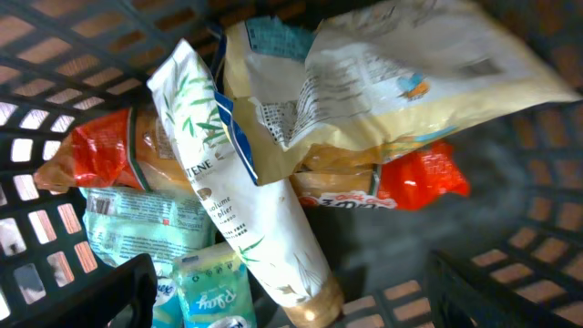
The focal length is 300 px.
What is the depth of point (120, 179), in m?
0.214
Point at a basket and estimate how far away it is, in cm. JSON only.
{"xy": [86, 46], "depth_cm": 17.7}
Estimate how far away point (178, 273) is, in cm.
21.7
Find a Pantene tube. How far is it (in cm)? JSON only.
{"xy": [256, 213], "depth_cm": 20.0}
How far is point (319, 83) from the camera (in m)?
0.168
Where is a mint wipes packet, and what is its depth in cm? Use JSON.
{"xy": [209, 272], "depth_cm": 21.9}
